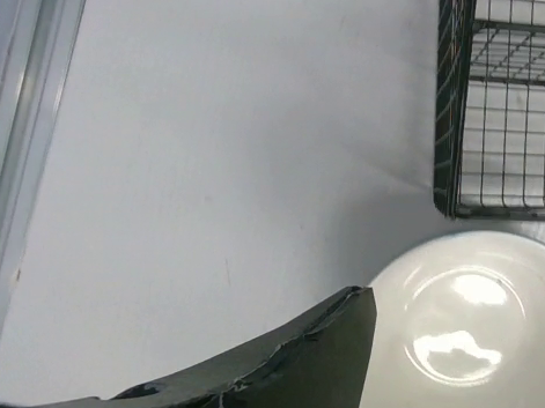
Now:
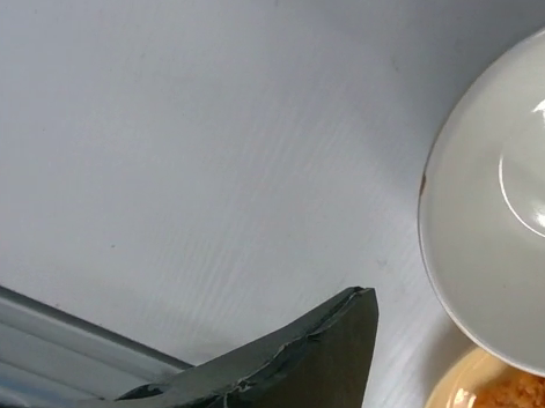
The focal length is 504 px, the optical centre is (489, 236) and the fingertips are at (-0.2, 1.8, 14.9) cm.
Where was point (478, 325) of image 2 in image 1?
out of view
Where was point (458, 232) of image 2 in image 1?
[383, 400]
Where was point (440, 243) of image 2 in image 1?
out of view
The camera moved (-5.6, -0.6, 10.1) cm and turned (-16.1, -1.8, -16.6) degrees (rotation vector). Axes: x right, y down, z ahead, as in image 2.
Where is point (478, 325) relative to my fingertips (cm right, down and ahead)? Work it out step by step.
Match in image 1: out of view, so can't triangulate
Estimated depth ≈ 21.3 cm
Right of the camera = (x - centre x) · depth / focal length = (478 - 489) · 21.3 / 504 = -0.5 cm
Down from the camera = (y - centre y) · depth / focal length = (325 - 236) · 21.3 / 504 = 3.8 cm
Offset = (right, down, depth) - fingertips = (-0.5, 3.8, 21.3) - (-0.2, 1.8, 14.9) = (-0.3, 2.0, 6.4) cm
Would the fingertips close on that exact spot? no
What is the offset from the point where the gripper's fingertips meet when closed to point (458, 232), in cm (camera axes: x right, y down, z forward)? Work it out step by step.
Match in image 1: (383, 400)
Lens distortion: small
Without the rotation = (383, 400) rotated by (16.1, 1.8, 16.6) degrees = (383, 222)
Disparity in x = 383 - 458 = -75 px
Pixels from centre = 383 - 489 = -106 px
Depth = (focal length · move right - pixels from centre · move ahead) / disparity = (504 · (-5.6) - (-106) · 10.1) / (-75) = (-2822.4 - (-1070.6)) / (-75) = -1751.8 / (-75) = 23.4 cm
Right of the camera = (x - centre x) · depth / focal length = (458 - 489) · 23.4 / 504 = -1.4 cm
Down from the camera = (y - centre y) · depth / focal length = (232 - 236) · 23.4 / 504 = -0.2 cm
Offset = (right, down, depth) - fingertips = (-1.4, -0.2, 23.4) - (-0.2, 1.8, 14.9) = (-1.2, -2.0, 8.5) cm
Would the fingertips close on that exact spot? no
